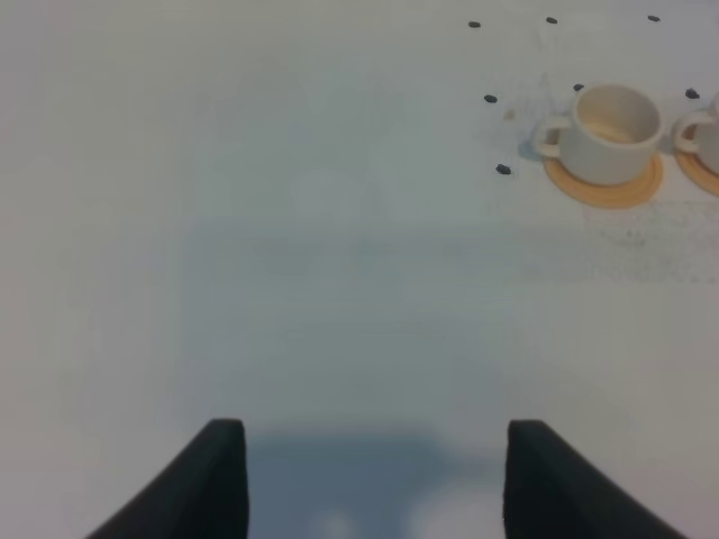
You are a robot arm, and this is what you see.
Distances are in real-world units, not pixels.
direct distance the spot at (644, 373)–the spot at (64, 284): 292mm
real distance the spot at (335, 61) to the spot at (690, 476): 327mm
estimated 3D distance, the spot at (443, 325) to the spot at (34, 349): 199mm
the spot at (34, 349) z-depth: 333mm
